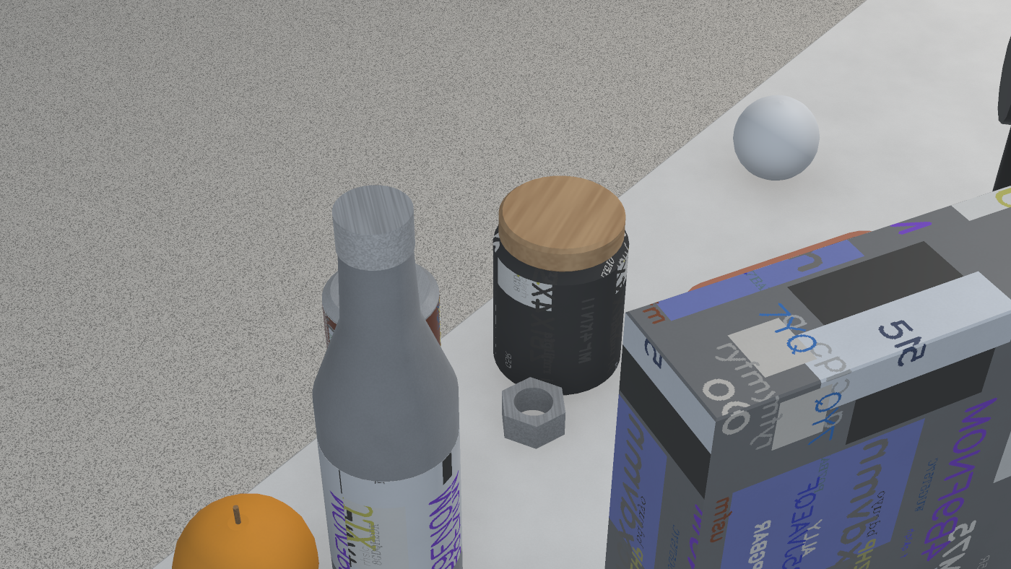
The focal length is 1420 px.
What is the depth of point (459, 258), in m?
1.82
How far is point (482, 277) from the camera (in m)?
1.79
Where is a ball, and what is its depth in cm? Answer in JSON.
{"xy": [776, 137], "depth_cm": 88.8}
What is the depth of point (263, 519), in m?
0.63
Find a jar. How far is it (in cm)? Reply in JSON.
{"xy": [560, 283], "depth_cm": 71.5}
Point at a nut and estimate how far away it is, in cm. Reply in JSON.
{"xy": [533, 400], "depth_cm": 76.1}
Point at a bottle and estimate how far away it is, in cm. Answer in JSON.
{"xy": [386, 401], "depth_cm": 55.3}
